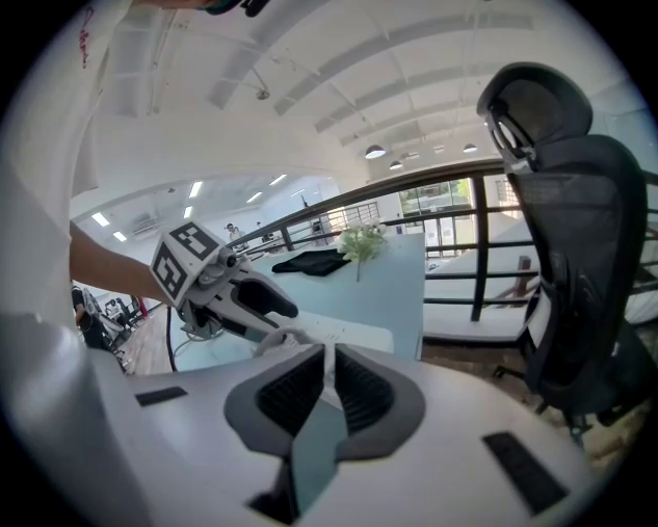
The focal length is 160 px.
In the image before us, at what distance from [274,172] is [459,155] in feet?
20.310

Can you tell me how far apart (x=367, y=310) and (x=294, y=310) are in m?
0.119

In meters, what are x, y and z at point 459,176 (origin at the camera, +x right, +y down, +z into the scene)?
(0.615, -0.411, 0.555)

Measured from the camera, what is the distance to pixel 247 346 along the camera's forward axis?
22.8 centimetres

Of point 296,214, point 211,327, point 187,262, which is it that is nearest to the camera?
point 187,262

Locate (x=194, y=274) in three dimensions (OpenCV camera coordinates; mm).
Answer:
(-139, 12, 134)

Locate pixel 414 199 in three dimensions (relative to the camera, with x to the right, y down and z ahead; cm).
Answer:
(350.0, -265.2, 574.0)

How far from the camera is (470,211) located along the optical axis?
60.4 centimetres

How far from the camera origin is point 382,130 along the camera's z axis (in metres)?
4.167

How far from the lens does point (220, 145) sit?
2.072 metres

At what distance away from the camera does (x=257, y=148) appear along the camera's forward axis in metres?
2.643

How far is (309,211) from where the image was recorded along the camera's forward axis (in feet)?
3.693

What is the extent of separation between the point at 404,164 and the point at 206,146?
6.332 metres

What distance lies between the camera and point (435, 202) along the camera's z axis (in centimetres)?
544.2

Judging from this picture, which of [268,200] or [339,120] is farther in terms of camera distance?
[268,200]

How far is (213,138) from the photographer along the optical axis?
1.942 meters

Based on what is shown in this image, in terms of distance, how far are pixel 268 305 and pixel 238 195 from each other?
250.72 inches

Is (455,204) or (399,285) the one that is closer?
(399,285)

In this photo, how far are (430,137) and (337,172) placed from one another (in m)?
3.666

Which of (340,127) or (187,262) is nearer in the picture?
(187,262)

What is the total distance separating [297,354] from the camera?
87mm

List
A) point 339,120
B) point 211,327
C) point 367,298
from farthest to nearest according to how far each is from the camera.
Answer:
point 339,120, point 367,298, point 211,327

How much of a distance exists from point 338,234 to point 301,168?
3462mm
